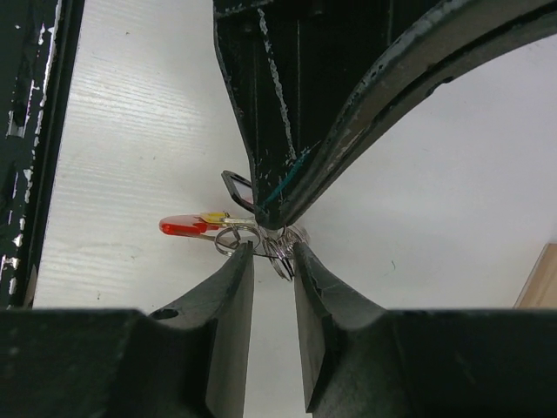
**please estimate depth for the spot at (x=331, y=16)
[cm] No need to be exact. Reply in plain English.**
It's 9 cm away.

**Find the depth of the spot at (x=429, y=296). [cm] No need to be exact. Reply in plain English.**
It's 35 cm away.

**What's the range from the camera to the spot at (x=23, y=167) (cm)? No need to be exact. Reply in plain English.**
25 cm.

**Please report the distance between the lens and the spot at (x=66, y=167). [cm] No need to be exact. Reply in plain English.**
Estimated at 26 cm.

